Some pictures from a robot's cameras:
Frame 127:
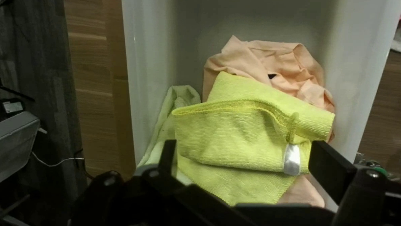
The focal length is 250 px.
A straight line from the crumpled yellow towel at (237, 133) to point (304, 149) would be 75 millimeters long.
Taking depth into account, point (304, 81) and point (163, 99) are 204 millimeters apart.
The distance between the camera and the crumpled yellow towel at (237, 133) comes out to 290 millimeters.
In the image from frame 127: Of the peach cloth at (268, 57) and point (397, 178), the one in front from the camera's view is the peach cloth at (268, 57).
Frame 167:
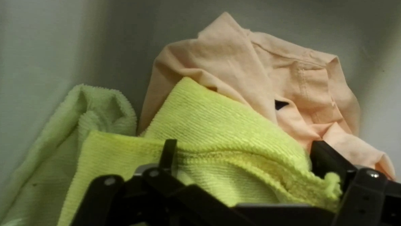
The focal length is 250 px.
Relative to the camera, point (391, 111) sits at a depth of 191 millimeters.
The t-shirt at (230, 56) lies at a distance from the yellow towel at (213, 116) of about 47 millimeters.
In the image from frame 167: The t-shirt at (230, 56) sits 171 millimeters from the camera.
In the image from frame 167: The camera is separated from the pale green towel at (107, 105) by 175 millimeters.
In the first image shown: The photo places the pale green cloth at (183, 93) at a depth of 379 millimeters.
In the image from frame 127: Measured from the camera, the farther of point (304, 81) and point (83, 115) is point (83, 115).
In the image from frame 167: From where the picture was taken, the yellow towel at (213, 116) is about 153 millimeters away.
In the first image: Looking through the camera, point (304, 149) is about 276 millimeters away.
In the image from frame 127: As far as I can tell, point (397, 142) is 613 millimeters from the camera.
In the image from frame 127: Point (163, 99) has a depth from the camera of 382 millimeters.
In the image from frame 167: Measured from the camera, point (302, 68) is 183 millimeters away.
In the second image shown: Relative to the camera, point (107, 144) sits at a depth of 152 millimeters.
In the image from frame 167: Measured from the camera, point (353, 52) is 185 millimeters away.
